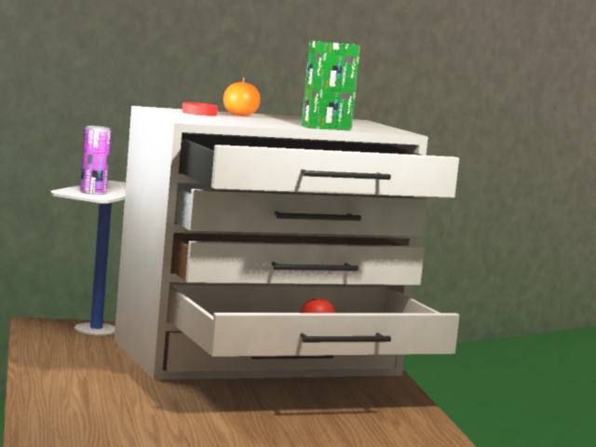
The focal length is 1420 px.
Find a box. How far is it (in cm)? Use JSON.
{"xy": [331, 86], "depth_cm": 273.1}
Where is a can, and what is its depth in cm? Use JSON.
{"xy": [95, 160], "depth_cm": 283.8}
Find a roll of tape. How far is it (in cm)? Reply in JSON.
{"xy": [199, 109], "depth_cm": 278.2}
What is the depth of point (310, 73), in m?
2.727
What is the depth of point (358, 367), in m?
2.812
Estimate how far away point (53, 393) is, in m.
2.519
